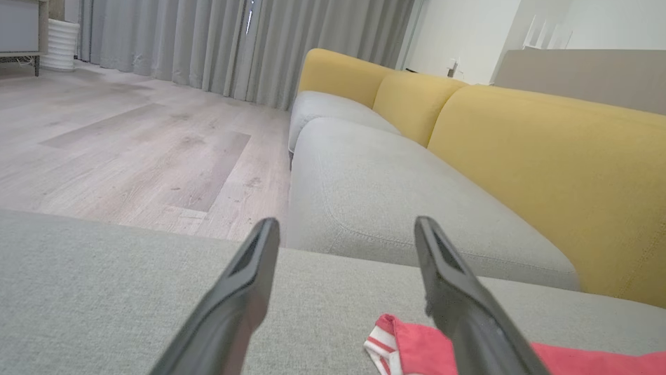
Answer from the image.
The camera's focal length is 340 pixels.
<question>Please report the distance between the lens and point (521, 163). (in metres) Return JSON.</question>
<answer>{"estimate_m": 0.976}</answer>
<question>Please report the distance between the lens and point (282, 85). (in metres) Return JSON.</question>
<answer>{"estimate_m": 3.525}</answer>
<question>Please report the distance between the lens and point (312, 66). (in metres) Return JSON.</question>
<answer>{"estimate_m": 2.744}</answer>
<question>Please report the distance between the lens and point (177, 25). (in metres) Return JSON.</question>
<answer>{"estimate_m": 3.230}</answer>
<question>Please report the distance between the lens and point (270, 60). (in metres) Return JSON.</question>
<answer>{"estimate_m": 3.438}</answer>
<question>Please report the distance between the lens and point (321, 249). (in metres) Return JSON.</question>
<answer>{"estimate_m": 0.585}</answer>
